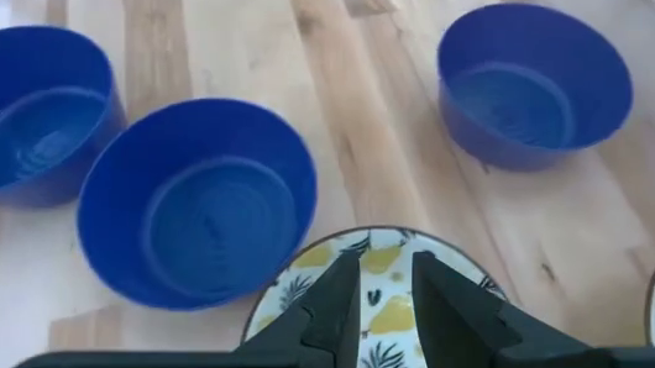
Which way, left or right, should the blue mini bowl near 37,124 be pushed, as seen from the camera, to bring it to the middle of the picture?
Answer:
right
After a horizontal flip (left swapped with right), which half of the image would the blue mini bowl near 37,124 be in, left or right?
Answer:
right
